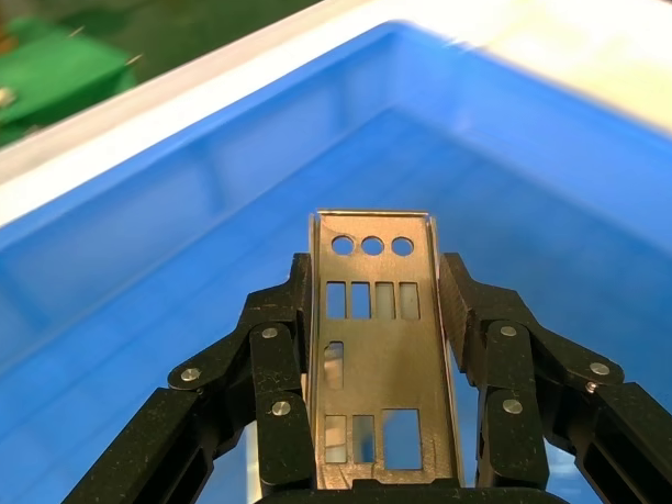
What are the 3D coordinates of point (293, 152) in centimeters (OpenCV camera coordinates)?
(-3.0, -7.1, 34.2)

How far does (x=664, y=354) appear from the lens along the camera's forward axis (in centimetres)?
26.2

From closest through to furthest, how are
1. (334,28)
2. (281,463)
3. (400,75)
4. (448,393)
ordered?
1. (281,463)
2. (448,393)
3. (400,75)
4. (334,28)

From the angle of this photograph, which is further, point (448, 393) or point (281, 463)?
point (448, 393)

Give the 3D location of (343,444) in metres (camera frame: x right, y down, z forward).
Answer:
(0.002, 0.056, 0.137)

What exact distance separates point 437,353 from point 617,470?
0.064 metres

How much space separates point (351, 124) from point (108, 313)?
0.221 meters

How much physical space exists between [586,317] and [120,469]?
0.268 m

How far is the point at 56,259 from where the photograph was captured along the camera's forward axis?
24.8cm

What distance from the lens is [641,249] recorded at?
0.310m

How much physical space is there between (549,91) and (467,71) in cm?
6.0

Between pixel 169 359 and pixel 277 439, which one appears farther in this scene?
pixel 169 359

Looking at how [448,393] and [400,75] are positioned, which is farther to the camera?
[400,75]

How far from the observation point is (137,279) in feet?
0.961

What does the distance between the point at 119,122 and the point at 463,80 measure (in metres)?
0.259

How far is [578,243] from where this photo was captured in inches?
12.31

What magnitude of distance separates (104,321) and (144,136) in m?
0.150

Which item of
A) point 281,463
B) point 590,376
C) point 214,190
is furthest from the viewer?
point 214,190

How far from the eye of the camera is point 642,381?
252 millimetres

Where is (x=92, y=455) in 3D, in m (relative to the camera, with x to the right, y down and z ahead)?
(-0.117, 0.098, 0.229)

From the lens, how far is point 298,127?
0.331 m

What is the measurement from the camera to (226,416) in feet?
0.367

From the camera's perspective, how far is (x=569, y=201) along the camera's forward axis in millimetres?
337
